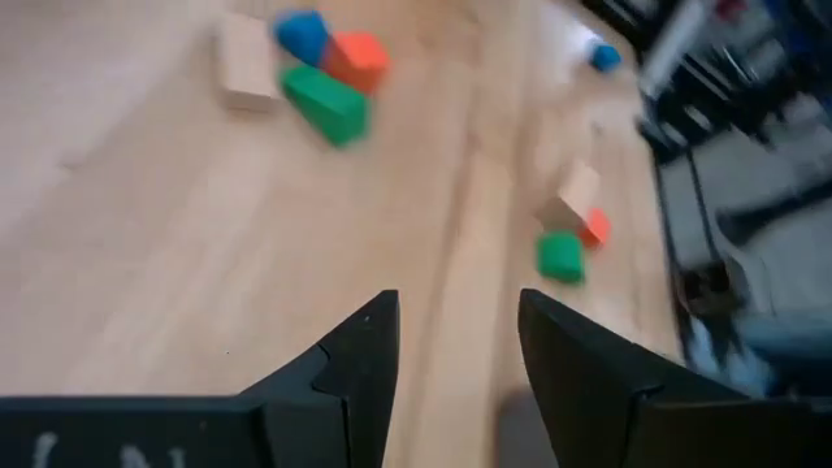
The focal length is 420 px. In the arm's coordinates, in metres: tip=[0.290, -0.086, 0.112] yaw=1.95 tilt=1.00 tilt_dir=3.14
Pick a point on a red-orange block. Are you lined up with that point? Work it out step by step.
Red-orange block: at (356, 60)
Where the gripper would land if lowered vertically: (317, 390)
Gap right in the image ≈ -0.012 m (measured in the arm's xy plane; from this camera angle, the point appears right of the landing spot)
Gap up in the image ≈ 0.188 m
Image right, in the arm's axes = (cos(yaw), sin(yaw)) = (cos(1.95), sin(1.95)) = (-0.370, 0.929)
Image up, in the arm's axes = (-sin(yaw), cos(yaw)) = (-0.929, -0.370)
Move = gap right × image right + gap up × image up = -0.012 × (-0.370, 0.929) + 0.188 × (-0.929, -0.370) = (-0.170, -0.081) m
Goal = tip + move = (0.290, -0.086) + (-0.170, -0.081) = (0.120, -0.167) m
Length of the move = √((-0.170)² + (-0.081)²) = 0.188 m
Lined up (within 0.02 m)? 0.188 ≥ 0.02, so no
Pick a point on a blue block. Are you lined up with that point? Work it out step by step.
Blue block: at (299, 30)
Where the gripper would land if lowered vertically: (317, 390)
Gap right in the image ≈ -0.047 m
Gap up in the image ≈ 0.209 m
Image right, in the arm's axes = (cos(yaw), sin(yaw)) = (cos(1.95), sin(1.95)) = (-0.370, 0.929)
Image up, in the arm's axes = (-sin(yaw), cos(yaw)) = (-0.929, -0.370)
Move = gap right × image right + gap up × image up = -0.047 × (-0.370, 0.929) + 0.209 × (-0.929, -0.370) = (-0.177, -0.121) m
Goal = tip + move = (0.290, -0.086) + (-0.177, -0.121) = (0.113, -0.207) m
Length of the move = √((-0.177)² + (-0.121)²) = 0.214 m
Lined up (within 0.02 m)? 0.214 ≥ 0.02, so no
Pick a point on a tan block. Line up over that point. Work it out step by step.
Tan block: at (247, 57)
Where the gripper would land if lowered vertically: (317, 390)
Gap right in the image ≈ -0.071 m
Gap up in the image ≈ 0.171 m
Image right, in the arm's axes = (cos(yaw), sin(yaw)) = (cos(1.95), sin(1.95)) = (-0.370, 0.929)
Image up, in the arm's axes = (-sin(yaw), cos(yaw)) = (-0.929, -0.370)
Move = gap right × image right + gap up × image up = -0.071 × (-0.370, 0.929) + 0.171 × (-0.929, -0.370) = (-0.133, -0.129) m
Goal = tip + move = (0.290, -0.086) + (-0.133, -0.129) = (0.157, -0.215) m
Length of the move = √((-0.133)² + (-0.129)²) = 0.185 m
Lined up already (within 0.02 m)? 0.185 ≥ 0.02, so no
